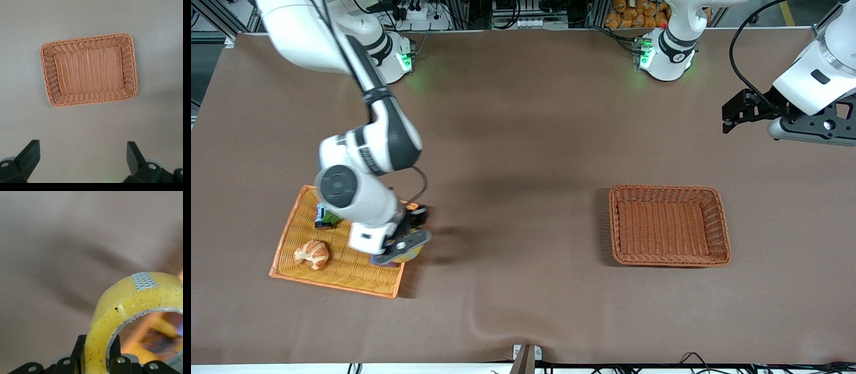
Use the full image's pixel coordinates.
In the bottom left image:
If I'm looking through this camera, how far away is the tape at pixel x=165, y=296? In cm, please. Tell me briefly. About 12cm.
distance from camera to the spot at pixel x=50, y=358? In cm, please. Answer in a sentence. I'd say 36cm.
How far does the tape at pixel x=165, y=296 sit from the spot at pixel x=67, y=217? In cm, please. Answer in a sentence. I get 25cm.
